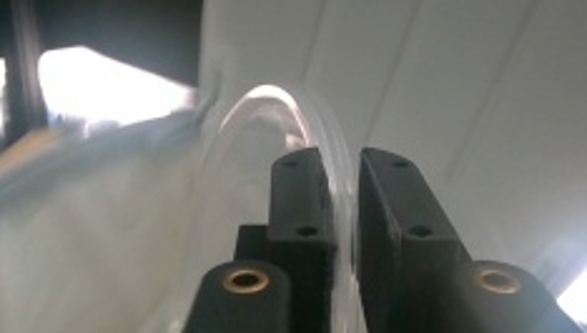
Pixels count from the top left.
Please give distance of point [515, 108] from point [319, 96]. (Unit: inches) 2.7 inches
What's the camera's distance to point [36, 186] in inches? 7.7 inches
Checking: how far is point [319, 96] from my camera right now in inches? 8.0 inches
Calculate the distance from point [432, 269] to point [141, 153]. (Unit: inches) 6.6 inches
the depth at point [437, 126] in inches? 7.1 inches
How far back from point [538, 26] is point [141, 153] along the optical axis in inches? 2.7 inches
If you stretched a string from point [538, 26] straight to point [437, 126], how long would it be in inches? 1.7 inches
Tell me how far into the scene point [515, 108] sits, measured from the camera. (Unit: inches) 6.5 inches
